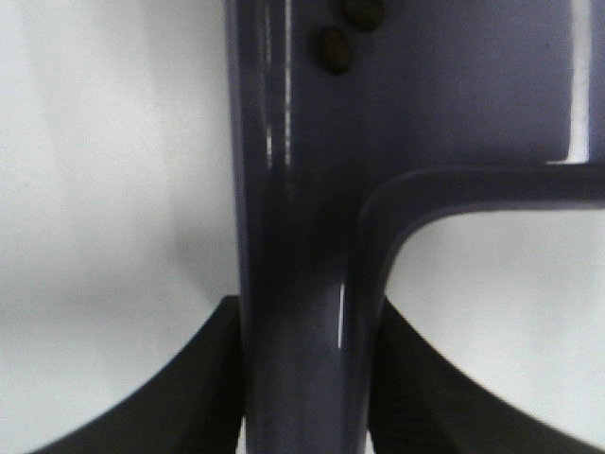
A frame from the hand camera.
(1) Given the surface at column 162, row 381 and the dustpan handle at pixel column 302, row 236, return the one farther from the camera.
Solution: Between the surface at column 162, row 381 and the dustpan handle at pixel column 302, row 236, the more distant from the lens is the dustpan handle at pixel column 302, row 236.
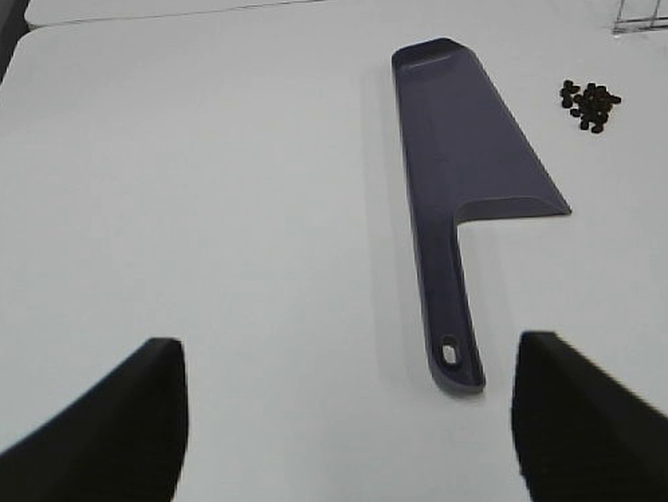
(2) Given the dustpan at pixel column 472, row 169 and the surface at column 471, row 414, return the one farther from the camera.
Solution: Between the dustpan at pixel column 472, row 169 and the surface at column 471, row 414, the more distant from the lens is the dustpan at pixel column 472, row 169.
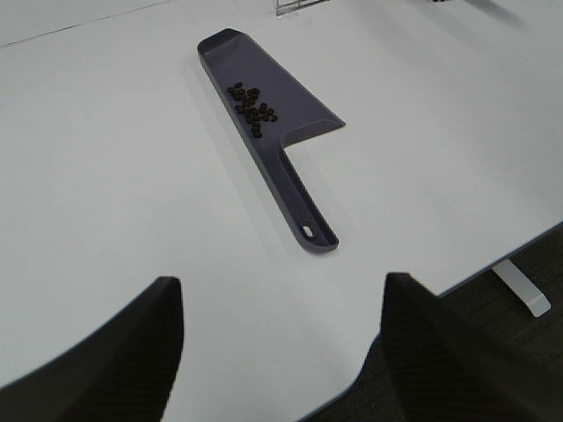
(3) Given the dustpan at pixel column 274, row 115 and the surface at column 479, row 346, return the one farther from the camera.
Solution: Between the dustpan at pixel column 274, row 115 and the surface at column 479, row 346, the more distant from the lens is the dustpan at pixel column 274, row 115.
